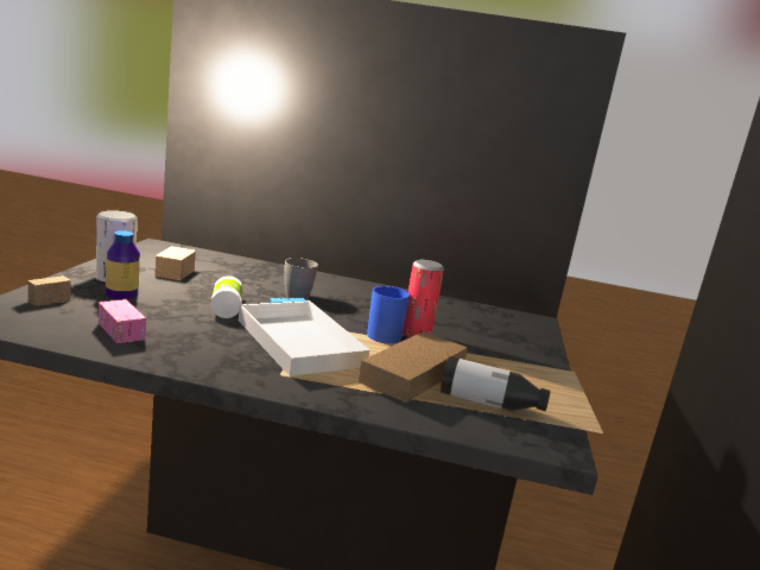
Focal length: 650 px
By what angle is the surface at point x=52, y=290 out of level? 90°
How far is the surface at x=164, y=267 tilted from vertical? 0°
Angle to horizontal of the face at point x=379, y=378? 90°
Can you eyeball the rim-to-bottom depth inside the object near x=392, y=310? 7.9 centimeters
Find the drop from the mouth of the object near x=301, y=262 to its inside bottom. 6.3 centimeters
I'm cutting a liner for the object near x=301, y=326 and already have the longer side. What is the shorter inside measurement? 12.4 centimeters
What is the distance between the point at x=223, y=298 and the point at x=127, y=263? 17.3 centimeters
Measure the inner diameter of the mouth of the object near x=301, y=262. 5.9 centimeters
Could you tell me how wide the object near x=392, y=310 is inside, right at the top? 5.8 centimeters
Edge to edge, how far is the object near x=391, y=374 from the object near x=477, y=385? 0.9 centimeters
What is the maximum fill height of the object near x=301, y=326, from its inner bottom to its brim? 2.6 centimeters
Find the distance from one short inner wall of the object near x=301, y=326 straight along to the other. 20.8 centimeters
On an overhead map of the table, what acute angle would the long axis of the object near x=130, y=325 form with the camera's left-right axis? 50°
